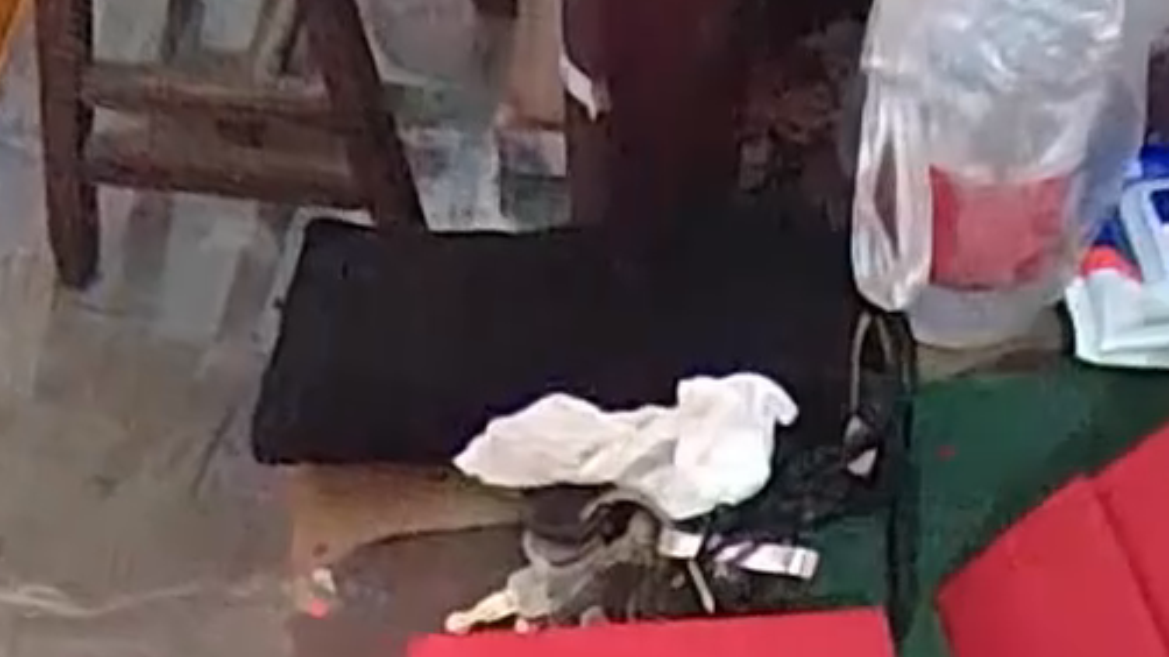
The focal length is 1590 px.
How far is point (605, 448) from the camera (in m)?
0.476
